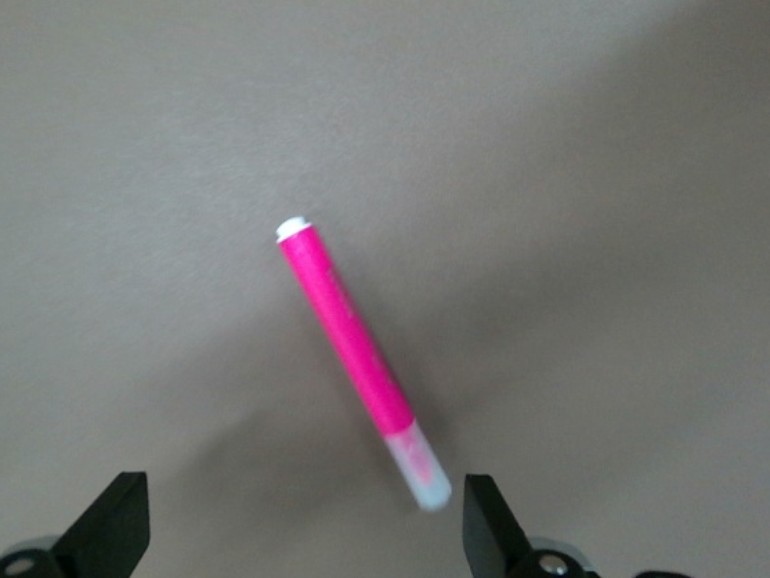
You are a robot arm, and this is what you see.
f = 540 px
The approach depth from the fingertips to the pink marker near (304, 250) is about 45 millimeters.
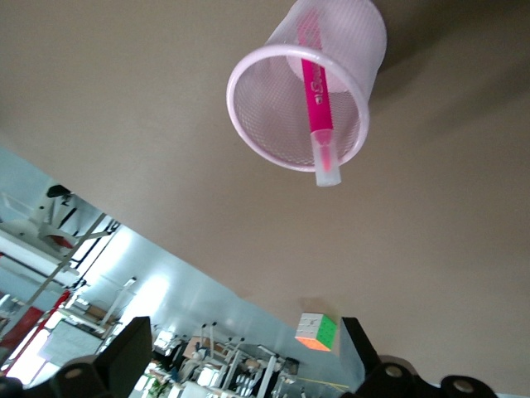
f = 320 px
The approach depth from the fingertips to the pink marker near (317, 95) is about 39 millimeters.
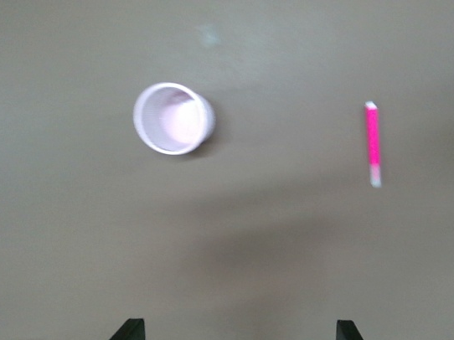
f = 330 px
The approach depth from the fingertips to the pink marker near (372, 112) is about 347 millimeters.
